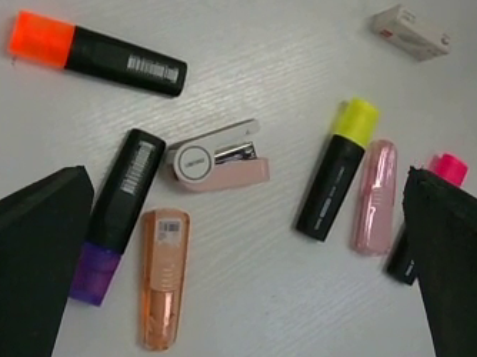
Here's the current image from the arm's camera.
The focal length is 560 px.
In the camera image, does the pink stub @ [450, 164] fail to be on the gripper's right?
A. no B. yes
A
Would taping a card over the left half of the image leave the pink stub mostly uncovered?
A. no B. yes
B
